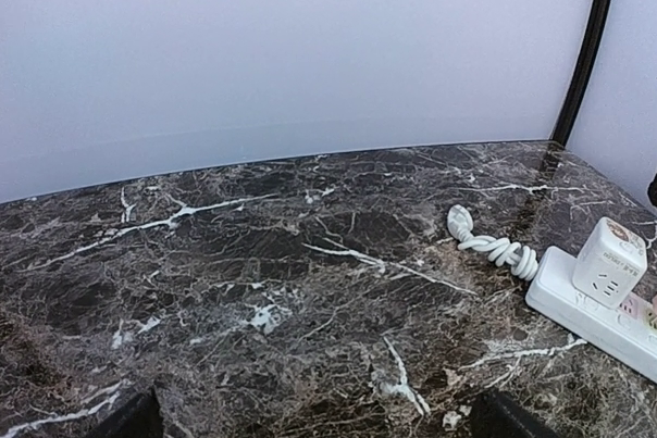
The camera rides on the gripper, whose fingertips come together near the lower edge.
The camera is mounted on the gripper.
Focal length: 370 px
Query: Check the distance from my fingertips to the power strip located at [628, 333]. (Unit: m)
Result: 0.325 meters.
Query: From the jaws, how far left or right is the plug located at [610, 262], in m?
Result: 0.256 meters right, roughly.
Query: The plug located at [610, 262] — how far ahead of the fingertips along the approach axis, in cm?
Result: 15.4 centimeters forward.
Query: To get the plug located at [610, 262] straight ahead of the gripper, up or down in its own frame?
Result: Go down.
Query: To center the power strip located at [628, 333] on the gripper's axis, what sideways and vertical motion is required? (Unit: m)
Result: Shift 0.283 meters right and 0.105 meters down.
